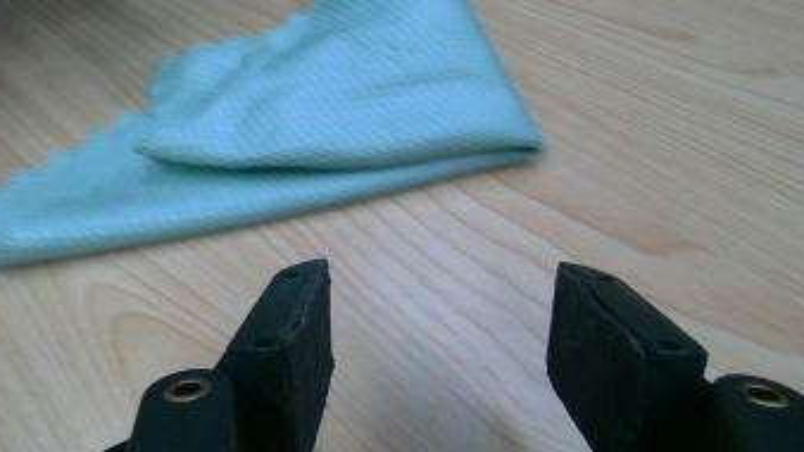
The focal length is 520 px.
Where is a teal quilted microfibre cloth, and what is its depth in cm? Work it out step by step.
Pixel: (353, 108)
Opposite edges: (9, 177), (498, 62)
Apparent size = √((498 - 9)² + (177 - 62)²) = 502 px
Actual size ≈ 17.2 cm
Distance = focal length × actual size / apparent size = 520 × 17.2 / 502 = 17.8 cm
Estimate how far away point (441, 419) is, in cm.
12.6
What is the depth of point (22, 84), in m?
0.204
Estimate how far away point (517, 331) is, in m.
0.137
